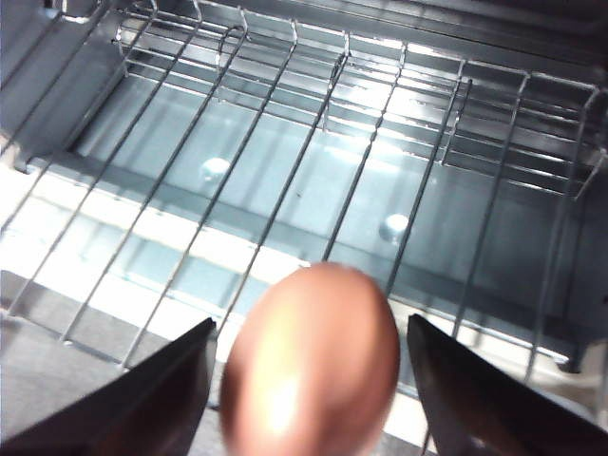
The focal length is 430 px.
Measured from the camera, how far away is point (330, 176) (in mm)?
226

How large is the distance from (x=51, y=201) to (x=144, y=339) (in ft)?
0.27

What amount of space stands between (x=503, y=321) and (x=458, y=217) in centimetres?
5.8

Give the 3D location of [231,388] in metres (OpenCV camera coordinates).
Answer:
(-0.018, 0.037, 0.097)

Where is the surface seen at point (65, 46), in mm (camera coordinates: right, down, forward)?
(-130, -95, 226)

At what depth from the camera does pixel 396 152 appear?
0.23 meters

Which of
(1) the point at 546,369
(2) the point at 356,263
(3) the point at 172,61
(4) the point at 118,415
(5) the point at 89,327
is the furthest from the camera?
(3) the point at 172,61

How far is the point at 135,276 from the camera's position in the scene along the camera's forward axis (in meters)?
0.21

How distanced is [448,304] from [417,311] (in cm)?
1.3

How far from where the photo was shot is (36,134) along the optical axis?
21.6 centimetres

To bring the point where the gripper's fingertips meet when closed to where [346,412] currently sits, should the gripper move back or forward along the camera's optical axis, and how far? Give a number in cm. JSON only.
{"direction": "back", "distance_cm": 3.3}

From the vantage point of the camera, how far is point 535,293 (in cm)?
19.0

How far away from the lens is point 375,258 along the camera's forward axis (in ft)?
0.66

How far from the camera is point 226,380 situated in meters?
0.10

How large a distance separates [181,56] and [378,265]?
17.4 centimetres

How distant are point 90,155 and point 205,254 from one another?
0.330ft

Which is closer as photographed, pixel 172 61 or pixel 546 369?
pixel 546 369

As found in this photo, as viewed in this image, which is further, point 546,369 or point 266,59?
point 266,59

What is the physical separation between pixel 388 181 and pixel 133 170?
138 mm

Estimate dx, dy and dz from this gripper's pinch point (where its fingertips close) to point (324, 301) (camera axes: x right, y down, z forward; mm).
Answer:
(2, -11, -19)

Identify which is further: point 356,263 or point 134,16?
point 134,16

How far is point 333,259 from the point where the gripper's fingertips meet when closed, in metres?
0.08

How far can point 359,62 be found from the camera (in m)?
0.23

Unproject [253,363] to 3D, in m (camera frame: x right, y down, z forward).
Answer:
(-0.013, 0.031, 0.097)

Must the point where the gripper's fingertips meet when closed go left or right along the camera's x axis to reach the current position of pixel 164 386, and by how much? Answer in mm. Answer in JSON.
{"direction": "left", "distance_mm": 31}

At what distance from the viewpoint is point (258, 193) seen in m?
0.23

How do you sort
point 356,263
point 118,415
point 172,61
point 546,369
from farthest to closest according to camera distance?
1. point 172,61
2. point 356,263
3. point 546,369
4. point 118,415
